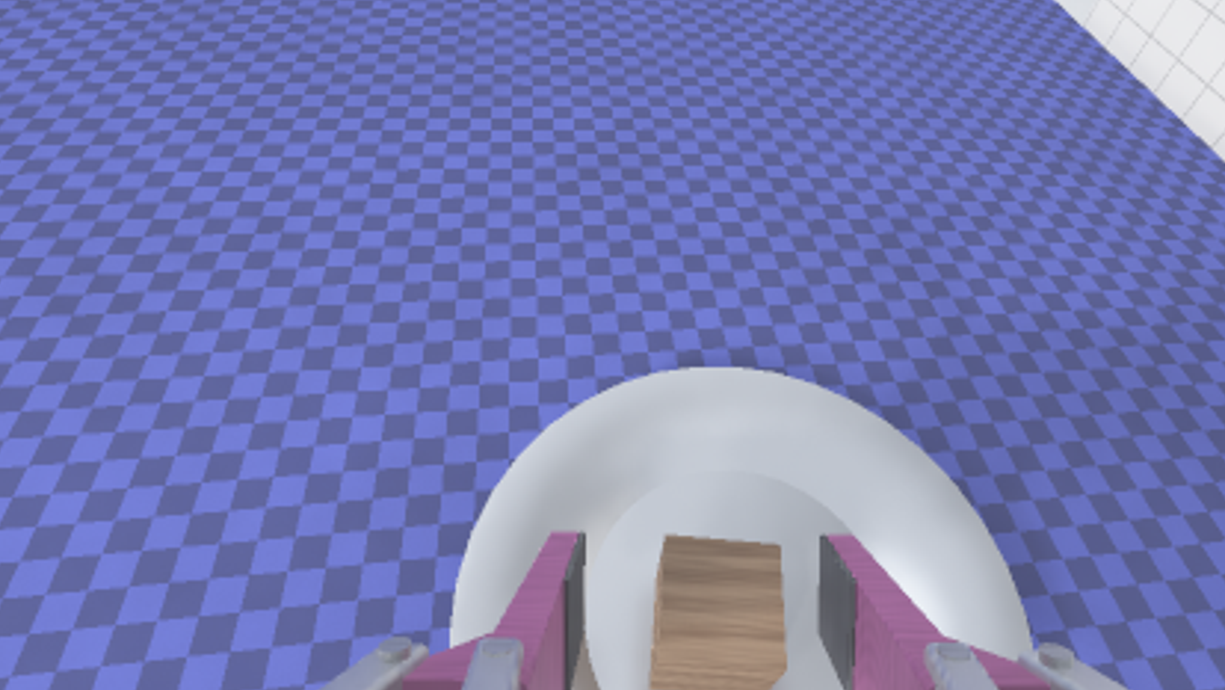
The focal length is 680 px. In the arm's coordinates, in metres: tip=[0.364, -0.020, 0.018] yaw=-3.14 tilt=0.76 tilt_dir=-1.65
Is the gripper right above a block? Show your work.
Block: at (717, 617)
Going straight down, the gripper lands at: (694, 603)
Error right in the image ≈ 0.006 m
Error up in the image ≈ -0.003 m
Image right, in the arm's axes = (cos(yaw), sin(yaw)) = (cos(-3.14), sin(-3.14)) = (-1.000, -0.002)
Image up, in the arm's axes = (-sin(yaw), cos(yaw)) = (0.002, -1.000)
Move = error right * image right + error up * image up = 0.006 * (-1.000, -0.002) + (-0.003) * (0.002, -1.000) = (-0.006, 0.003) m
Target = tip + move = (0.364, -0.020) + (-0.006, 0.003) = (0.358, -0.017) m
Distance to move = sqrt((-0.006)^2 + 0.003^2) = 0.007 m
Lined up (within 0.02 m)? 0.007 < 0.02, so yes
